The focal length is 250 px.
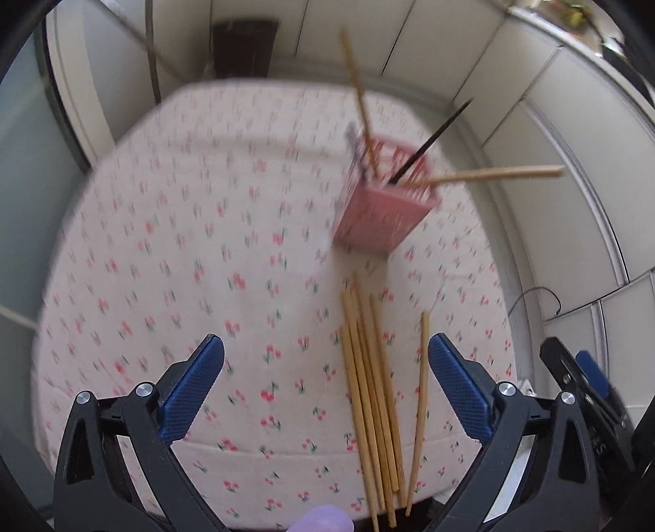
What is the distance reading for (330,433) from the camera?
0.197 meters

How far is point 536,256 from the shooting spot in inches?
23.86

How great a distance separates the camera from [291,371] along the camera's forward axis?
214mm

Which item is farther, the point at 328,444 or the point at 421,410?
the point at 421,410

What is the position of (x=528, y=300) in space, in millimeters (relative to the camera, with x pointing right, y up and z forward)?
(664, -111, 634)

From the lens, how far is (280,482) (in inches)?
6.56

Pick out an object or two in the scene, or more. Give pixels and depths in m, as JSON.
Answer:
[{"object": "bench", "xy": [164, 246], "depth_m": 0.231}, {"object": "pink holder", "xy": [380, 204], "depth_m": 0.198}]

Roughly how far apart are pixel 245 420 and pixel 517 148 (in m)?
1.052

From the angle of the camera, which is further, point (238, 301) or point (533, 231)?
point (533, 231)

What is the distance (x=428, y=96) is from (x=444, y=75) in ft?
0.531

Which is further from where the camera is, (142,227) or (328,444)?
(142,227)

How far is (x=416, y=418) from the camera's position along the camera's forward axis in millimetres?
217

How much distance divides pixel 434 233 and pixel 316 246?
164 mm

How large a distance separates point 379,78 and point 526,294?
3.615 ft

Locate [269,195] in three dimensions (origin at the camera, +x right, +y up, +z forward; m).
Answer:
(-0.068, 0.084, 0.284)

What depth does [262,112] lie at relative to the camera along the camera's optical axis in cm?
33.9

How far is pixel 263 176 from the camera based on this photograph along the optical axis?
29.3 cm

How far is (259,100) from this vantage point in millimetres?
353
